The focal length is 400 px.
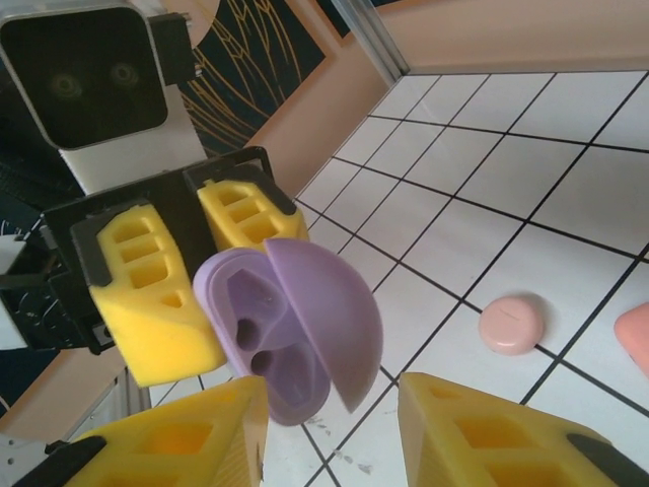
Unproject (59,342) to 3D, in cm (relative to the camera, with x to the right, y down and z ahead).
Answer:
(-15.4, 5.5, 23.1)

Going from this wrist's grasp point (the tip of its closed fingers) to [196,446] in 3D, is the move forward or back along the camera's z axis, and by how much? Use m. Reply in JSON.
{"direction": "back", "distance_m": 0.021}

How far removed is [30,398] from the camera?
2.278 feet

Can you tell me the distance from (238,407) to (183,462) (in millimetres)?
17

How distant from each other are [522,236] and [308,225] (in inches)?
13.11

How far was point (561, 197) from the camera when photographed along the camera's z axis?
377 millimetres

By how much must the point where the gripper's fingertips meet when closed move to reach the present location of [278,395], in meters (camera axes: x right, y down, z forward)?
(-0.013, 0.001, 0.002)

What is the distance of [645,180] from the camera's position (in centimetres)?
33.6

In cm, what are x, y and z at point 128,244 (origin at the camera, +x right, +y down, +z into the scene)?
(-6.0, -0.1, 12.2)

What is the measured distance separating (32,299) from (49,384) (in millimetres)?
618

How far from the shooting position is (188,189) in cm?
15.9

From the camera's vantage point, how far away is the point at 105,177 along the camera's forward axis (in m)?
0.159

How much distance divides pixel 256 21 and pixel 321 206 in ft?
1.061

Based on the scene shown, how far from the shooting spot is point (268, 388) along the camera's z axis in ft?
0.308

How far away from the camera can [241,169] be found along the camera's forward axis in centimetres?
15.5

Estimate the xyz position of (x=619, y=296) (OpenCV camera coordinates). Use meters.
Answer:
(0.222, 0.037, 0.298)

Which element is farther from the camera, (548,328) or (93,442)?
(548,328)

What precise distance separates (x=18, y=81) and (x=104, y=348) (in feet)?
0.346

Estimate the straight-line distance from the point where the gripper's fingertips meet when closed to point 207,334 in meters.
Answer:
0.034

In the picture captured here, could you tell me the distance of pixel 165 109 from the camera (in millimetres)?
147

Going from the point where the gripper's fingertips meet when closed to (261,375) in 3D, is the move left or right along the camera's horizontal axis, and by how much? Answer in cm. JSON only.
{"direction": "left", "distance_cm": 1.7}

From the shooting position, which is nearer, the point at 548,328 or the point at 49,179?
the point at 49,179

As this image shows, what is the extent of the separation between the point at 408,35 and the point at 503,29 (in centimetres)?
19.8

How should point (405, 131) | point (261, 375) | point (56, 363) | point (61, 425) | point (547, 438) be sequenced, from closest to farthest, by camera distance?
1. point (547, 438)
2. point (261, 375)
3. point (405, 131)
4. point (56, 363)
5. point (61, 425)

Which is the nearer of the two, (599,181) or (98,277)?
(98,277)

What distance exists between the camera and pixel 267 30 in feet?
2.179

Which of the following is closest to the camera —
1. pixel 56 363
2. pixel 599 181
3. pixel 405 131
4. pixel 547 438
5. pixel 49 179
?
pixel 547 438
